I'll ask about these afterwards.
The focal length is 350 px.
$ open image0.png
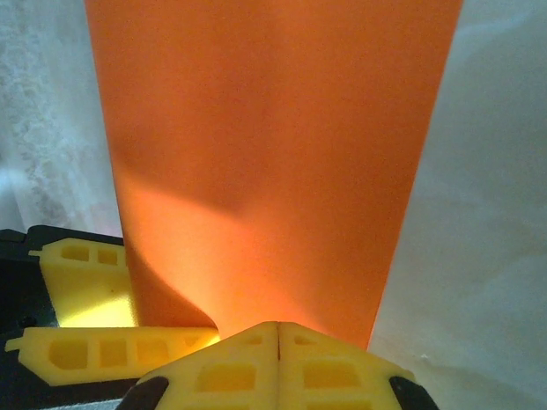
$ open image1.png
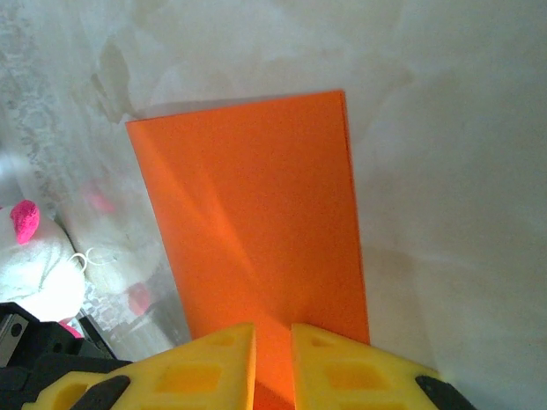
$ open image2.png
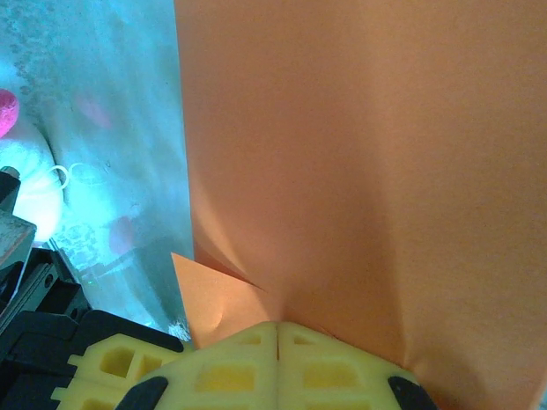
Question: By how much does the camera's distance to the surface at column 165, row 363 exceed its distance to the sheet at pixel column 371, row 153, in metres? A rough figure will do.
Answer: 0.07

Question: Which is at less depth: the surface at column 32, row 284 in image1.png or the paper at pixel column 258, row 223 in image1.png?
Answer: paper at pixel column 258, row 223 in image1.png

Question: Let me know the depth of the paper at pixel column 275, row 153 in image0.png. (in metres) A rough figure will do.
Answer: 0.09

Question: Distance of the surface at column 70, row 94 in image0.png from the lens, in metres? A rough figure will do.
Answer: 0.20

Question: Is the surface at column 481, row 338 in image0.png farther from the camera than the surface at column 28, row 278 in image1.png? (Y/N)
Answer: N

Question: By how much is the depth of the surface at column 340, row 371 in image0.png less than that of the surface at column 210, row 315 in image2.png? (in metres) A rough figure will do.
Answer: 0.05

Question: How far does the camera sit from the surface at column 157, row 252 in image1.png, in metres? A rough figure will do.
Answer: 0.16

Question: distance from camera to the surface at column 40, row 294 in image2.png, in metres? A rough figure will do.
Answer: 0.14

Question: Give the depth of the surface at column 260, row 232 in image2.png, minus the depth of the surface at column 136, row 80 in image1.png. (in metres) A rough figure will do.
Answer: -0.02

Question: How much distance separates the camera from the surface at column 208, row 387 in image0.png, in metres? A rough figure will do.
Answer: 0.07

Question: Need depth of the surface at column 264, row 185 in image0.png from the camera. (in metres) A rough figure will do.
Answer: 0.10

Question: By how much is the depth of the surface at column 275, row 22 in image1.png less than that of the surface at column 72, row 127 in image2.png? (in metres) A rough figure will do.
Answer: 0.15

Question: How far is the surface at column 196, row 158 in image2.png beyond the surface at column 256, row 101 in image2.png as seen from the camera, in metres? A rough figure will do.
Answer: 0.03

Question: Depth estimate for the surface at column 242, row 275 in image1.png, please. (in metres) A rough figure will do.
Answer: 0.10

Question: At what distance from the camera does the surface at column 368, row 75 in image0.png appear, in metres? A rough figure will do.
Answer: 0.07

